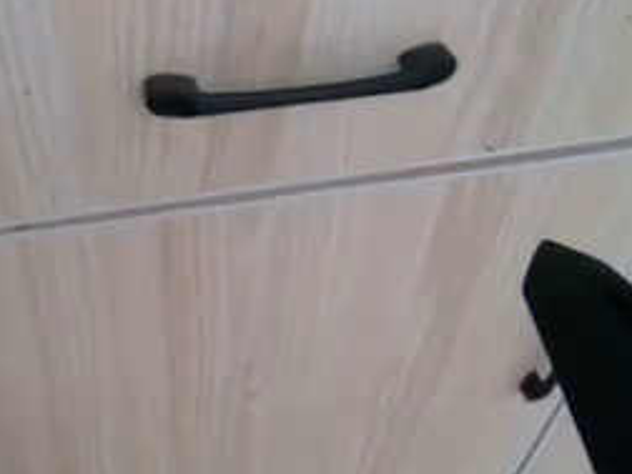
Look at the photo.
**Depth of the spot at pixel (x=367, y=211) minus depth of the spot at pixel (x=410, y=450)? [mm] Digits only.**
-264

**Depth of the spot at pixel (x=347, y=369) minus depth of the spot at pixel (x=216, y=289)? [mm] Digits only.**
118

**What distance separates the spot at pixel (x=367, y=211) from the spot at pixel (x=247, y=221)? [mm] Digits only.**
66

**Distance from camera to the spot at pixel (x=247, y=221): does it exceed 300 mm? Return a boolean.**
True

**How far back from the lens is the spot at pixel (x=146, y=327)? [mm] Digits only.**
465

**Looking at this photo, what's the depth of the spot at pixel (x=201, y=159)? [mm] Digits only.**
376

